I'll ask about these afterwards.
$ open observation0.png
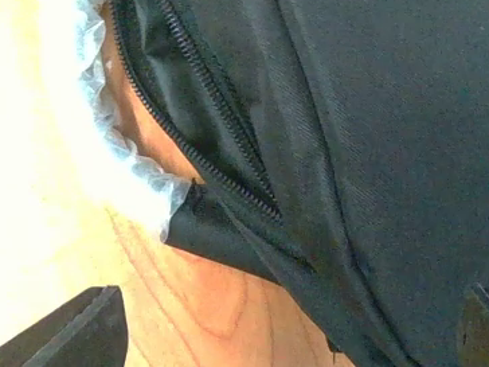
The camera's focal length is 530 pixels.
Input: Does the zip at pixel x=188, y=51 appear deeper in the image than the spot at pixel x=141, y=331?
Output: no
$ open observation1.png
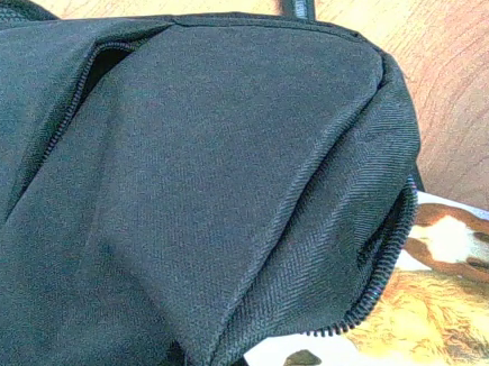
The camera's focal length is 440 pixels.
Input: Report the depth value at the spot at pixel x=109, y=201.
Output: about 119 millimetres
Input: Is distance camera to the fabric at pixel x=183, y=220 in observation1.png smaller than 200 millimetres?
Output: yes
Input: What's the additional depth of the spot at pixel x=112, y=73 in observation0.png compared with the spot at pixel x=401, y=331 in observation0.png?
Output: about 42 millimetres
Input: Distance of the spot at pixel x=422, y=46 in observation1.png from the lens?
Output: about 357 millimetres
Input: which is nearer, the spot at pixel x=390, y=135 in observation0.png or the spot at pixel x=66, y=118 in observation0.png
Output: the spot at pixel x=390, y=135 in observation0.png
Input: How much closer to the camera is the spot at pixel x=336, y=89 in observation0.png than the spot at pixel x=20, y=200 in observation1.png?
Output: 24 millimetres
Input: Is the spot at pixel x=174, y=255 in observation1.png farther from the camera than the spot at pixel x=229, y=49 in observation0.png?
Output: no
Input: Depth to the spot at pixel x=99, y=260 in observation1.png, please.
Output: about 123 millimetres
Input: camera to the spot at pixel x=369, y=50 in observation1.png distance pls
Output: about 133 millimetres
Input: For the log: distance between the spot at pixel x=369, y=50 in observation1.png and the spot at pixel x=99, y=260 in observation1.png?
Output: about 99 millimetres
